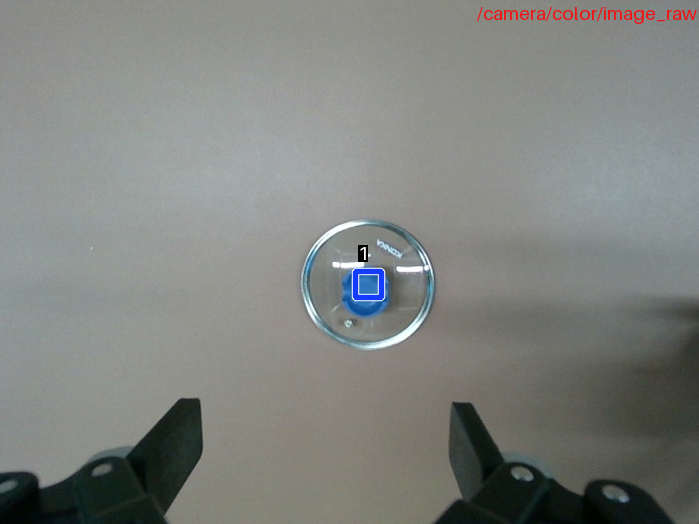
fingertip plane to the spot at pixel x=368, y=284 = 0.34 m
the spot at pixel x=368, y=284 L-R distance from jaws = right by 0.03 m
